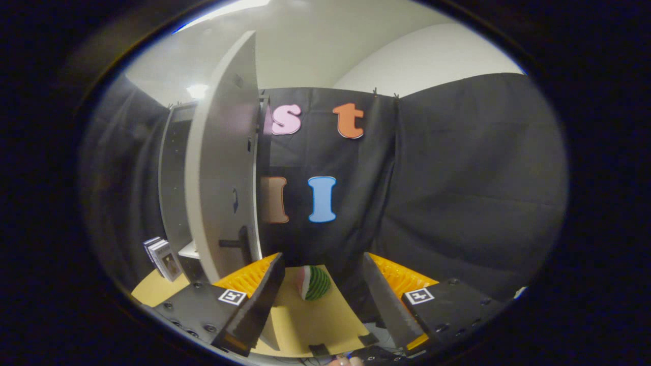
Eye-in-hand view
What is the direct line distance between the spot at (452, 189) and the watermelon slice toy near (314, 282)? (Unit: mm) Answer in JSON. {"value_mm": 822}
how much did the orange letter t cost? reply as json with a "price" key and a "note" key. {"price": null, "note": "can't tell the price from a photo"}
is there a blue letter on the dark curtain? yes, there is
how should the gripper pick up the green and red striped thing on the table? close the jaws gently around its sides so it doesn't get squashed or slip away.
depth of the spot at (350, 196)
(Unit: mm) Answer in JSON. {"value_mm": 1012}
